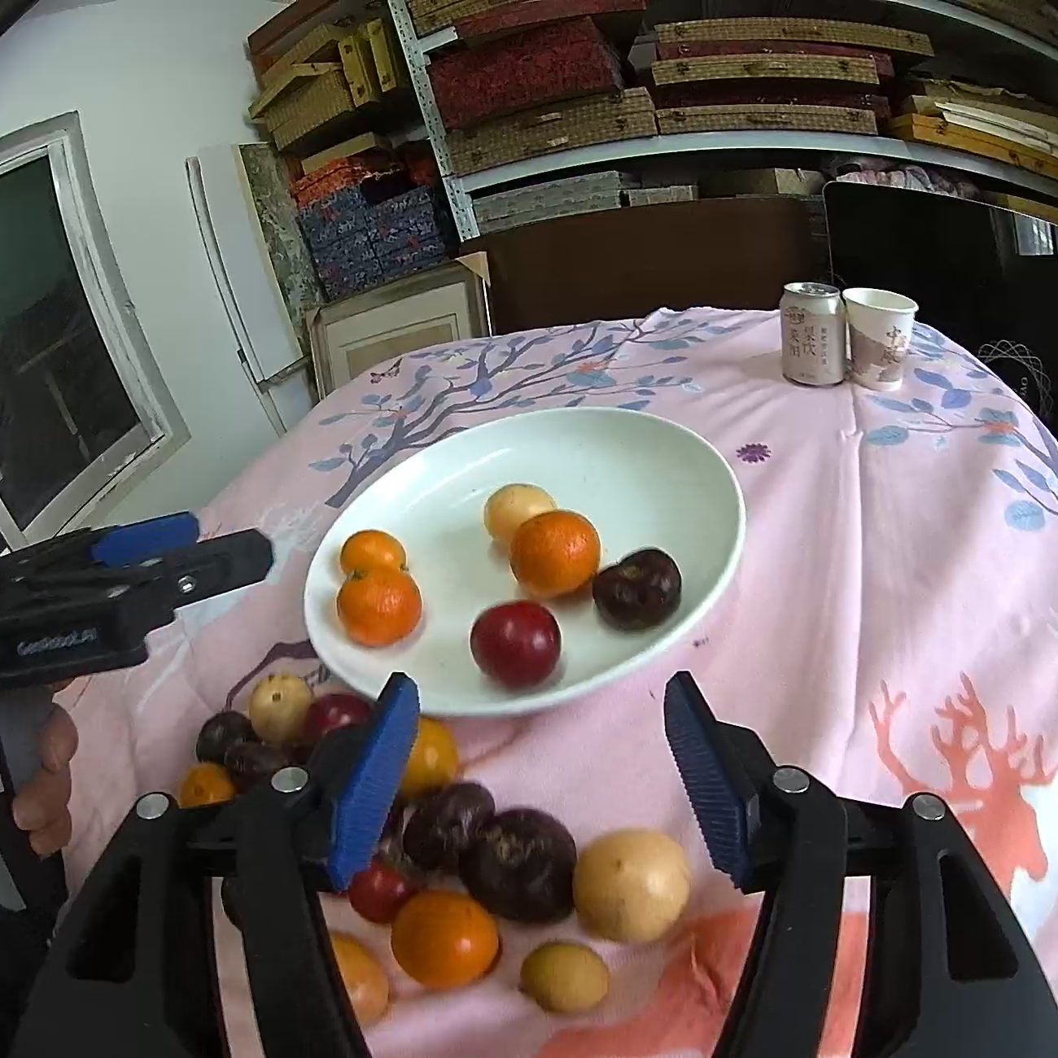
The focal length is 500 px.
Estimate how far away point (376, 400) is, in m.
0.62
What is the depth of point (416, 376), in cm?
63.9
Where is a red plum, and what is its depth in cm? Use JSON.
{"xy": [517, 644], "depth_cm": 20.6}
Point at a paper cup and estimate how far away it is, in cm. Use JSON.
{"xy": [879, 338], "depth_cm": 33.6}
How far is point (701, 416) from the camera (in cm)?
39.6
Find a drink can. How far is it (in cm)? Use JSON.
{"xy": [814, 334], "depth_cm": 36.7}
